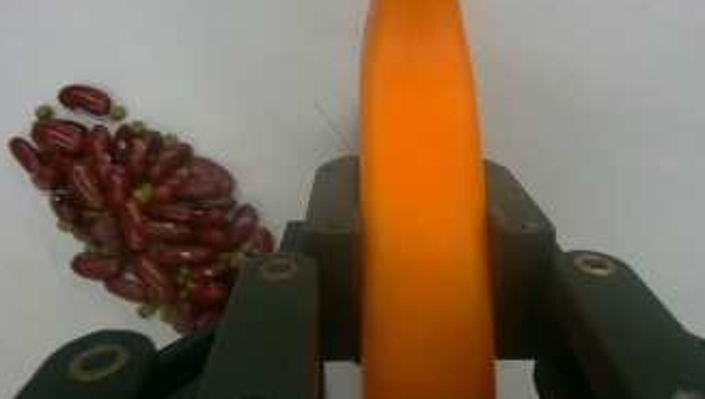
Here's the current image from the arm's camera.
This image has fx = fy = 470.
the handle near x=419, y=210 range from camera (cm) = 6.9
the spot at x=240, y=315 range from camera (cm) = 6.1
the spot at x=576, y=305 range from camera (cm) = 6.2
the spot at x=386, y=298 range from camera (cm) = 7.1
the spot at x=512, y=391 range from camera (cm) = 14.1
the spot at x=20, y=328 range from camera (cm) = 14.4
